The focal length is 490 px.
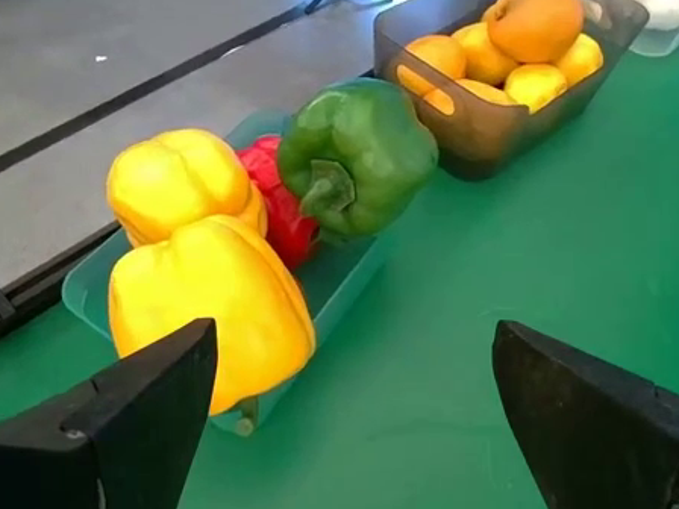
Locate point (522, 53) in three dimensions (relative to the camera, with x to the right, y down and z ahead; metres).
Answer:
(0.144, -0.160, 0.398)

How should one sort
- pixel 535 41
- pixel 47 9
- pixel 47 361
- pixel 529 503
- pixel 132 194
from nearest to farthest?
pixel 132 194 < pixel 529 503 < pixel 47 361 < pixel 535 41 < pixel 47 9

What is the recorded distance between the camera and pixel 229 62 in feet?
5.997

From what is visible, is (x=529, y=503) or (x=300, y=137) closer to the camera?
(x=300, y=137)

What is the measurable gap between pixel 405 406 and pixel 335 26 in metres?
1.962

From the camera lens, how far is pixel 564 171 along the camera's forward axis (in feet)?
1.338

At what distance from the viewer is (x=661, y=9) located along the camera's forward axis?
0.494 m

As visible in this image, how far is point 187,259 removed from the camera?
0.183 metres

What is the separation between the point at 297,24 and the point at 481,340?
1941 millimetres

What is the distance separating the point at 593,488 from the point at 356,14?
7.231ft

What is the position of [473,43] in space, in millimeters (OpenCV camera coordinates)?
(111, -176, 415)

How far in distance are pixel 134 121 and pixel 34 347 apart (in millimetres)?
1523

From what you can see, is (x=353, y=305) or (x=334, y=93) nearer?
(x=334, y=93)

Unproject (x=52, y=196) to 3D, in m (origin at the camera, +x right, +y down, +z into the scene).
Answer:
(-0.885, -0.180, 1.456)

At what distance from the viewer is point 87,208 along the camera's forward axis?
1.436 m

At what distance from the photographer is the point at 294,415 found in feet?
0.947

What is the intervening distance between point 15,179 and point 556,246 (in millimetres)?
1642

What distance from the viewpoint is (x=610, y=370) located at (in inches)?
3.28

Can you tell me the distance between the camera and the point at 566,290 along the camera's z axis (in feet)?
1.133

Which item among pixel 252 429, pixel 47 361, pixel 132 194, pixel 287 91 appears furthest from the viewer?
pixel 287 91

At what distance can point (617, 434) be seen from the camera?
2.88 inches

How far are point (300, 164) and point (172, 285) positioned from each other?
0.336 feet

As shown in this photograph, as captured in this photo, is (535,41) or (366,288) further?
(535,41)
